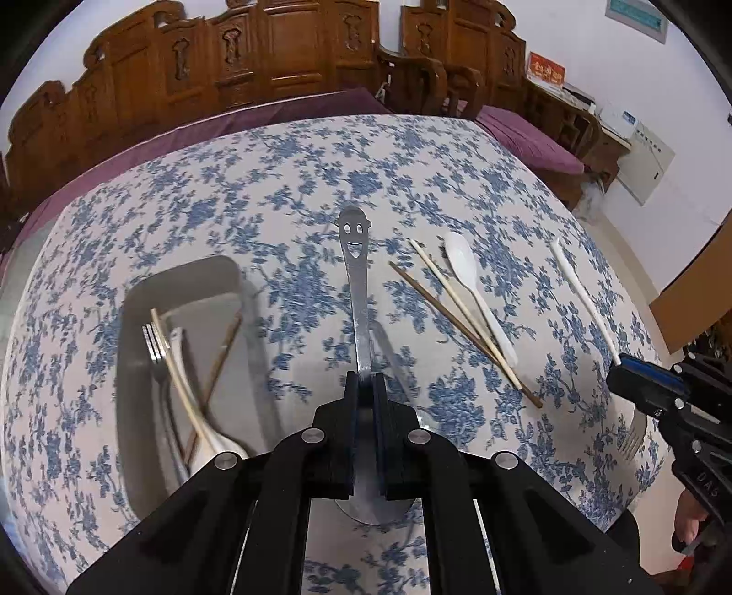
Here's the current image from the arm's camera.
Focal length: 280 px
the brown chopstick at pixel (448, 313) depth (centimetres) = 25.9
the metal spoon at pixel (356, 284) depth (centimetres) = 14.5
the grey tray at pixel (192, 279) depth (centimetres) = 22.2
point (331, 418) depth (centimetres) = 9.1
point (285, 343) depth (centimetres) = 23.7
